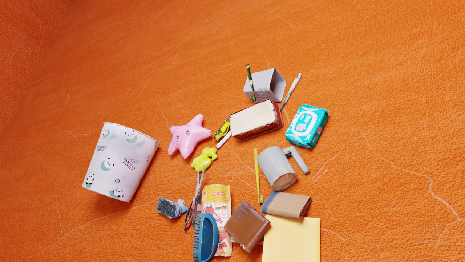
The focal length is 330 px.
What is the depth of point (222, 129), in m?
1.17
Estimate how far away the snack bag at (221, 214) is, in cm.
101.1
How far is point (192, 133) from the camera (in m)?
1.20
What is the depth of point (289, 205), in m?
0.89
